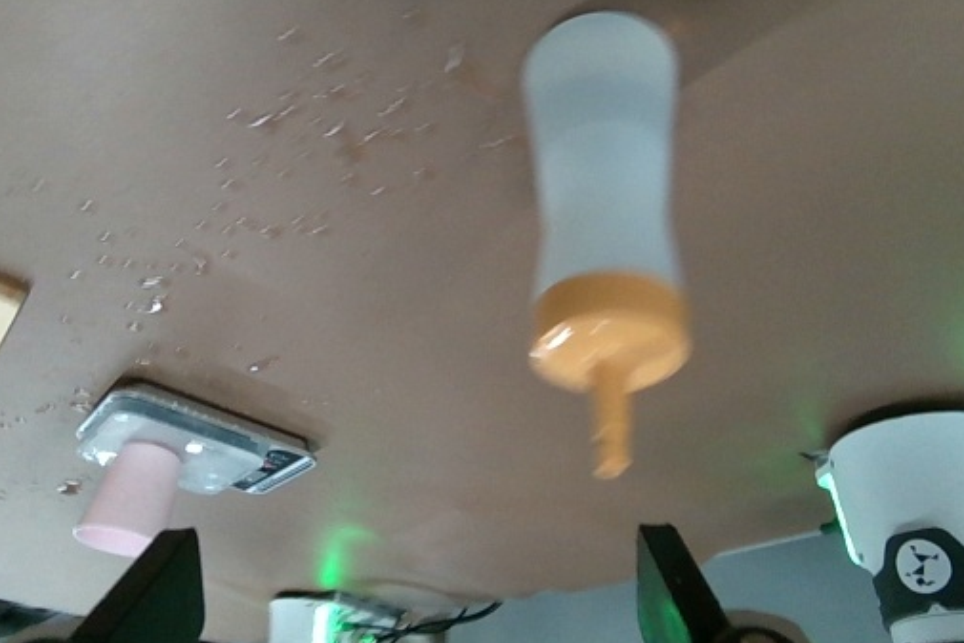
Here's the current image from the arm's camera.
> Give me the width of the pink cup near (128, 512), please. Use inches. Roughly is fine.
3 in.
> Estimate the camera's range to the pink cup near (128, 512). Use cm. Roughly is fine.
63 cm.
